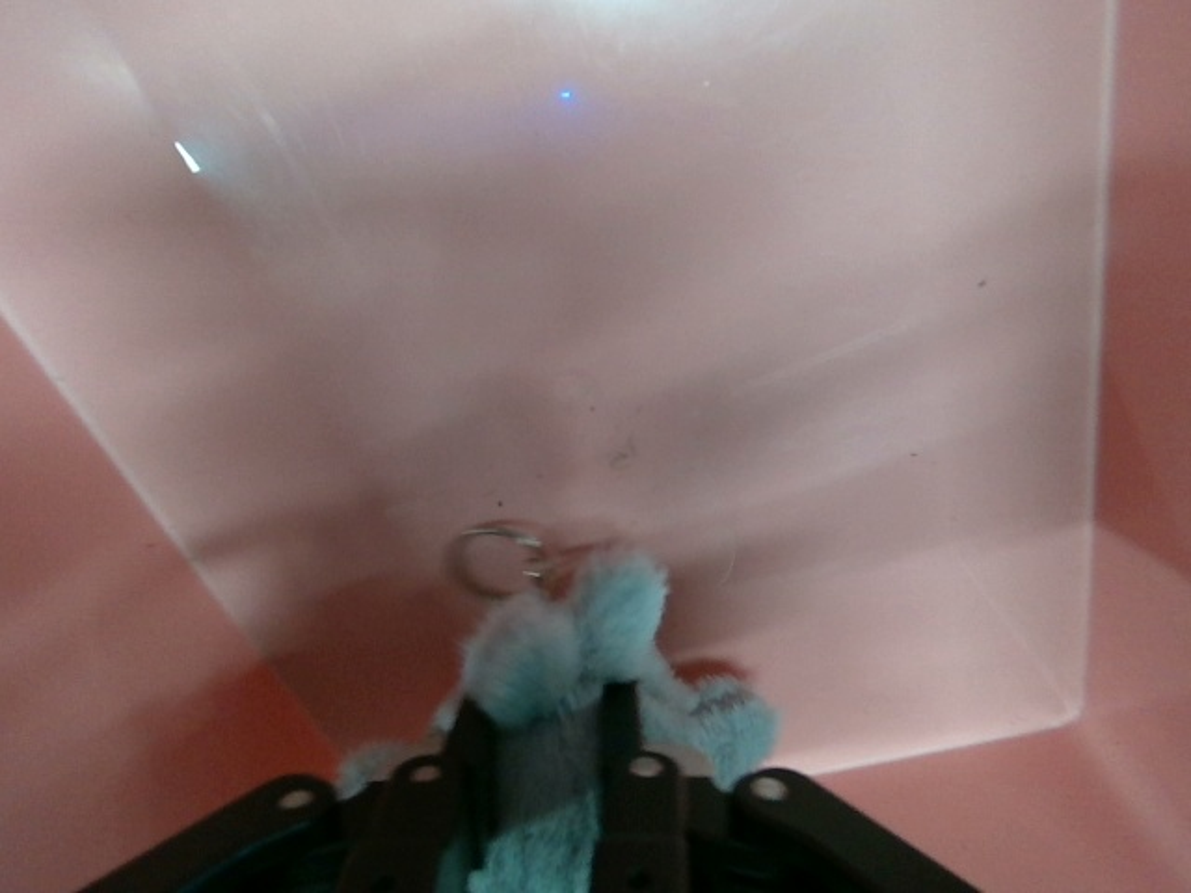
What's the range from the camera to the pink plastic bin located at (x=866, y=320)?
around 153 mm
